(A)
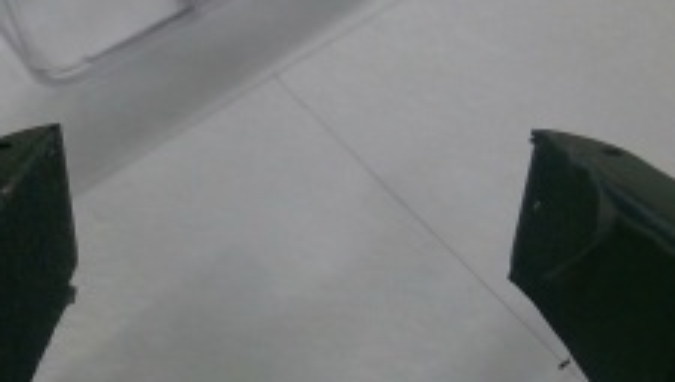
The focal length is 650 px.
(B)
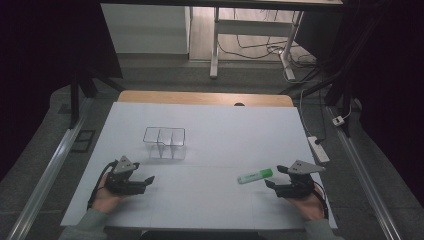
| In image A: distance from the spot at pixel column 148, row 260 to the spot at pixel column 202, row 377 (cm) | 3 |
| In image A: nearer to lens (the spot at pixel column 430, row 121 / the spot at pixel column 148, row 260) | spot at pixel column 148, row 260 |
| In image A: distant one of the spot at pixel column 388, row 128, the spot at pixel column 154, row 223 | spot at pixel column 388, row 128 |
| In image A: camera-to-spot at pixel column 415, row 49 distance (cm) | 19 |
